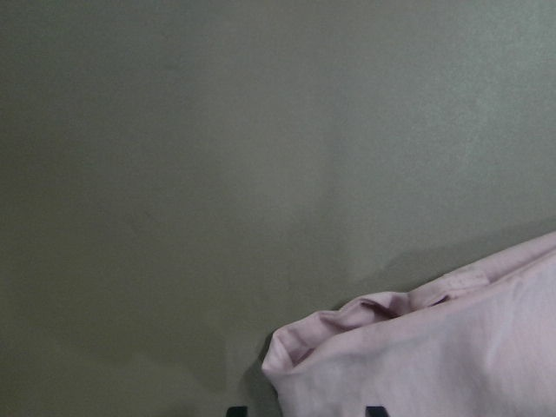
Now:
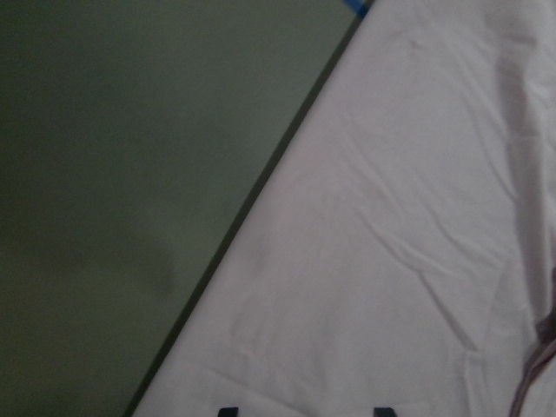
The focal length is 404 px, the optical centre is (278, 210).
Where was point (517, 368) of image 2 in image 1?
out of view
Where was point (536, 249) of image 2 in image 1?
out of view
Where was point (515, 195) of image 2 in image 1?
out of view
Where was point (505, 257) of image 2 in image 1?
out of view
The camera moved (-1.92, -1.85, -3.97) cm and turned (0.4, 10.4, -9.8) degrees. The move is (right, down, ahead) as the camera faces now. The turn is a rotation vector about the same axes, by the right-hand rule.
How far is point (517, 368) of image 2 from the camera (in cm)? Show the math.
In image 1: out of view, so can't triangulate
Depth by eye ≈ 27.9 cm
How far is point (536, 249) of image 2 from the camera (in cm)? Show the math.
In image 1: out of view, so can't triangulate
Depth by eye ≈ 28.6 cm
